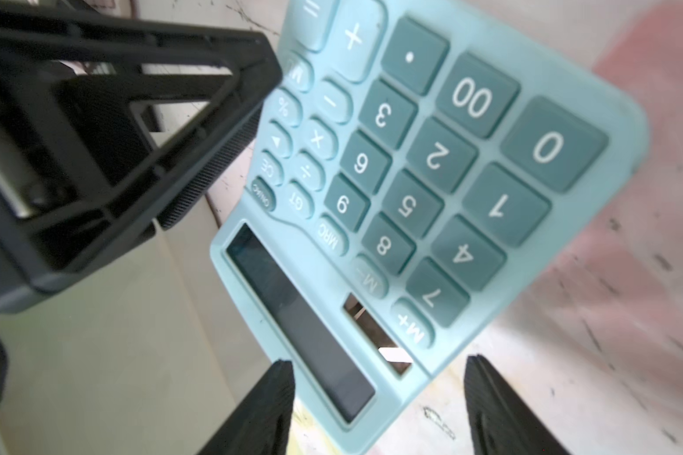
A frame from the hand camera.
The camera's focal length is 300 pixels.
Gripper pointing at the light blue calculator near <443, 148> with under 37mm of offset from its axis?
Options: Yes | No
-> No
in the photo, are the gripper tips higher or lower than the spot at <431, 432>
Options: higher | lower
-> higher
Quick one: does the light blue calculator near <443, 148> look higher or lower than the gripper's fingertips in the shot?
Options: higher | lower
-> higher
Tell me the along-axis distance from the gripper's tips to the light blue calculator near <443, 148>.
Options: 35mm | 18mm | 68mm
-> 18mm
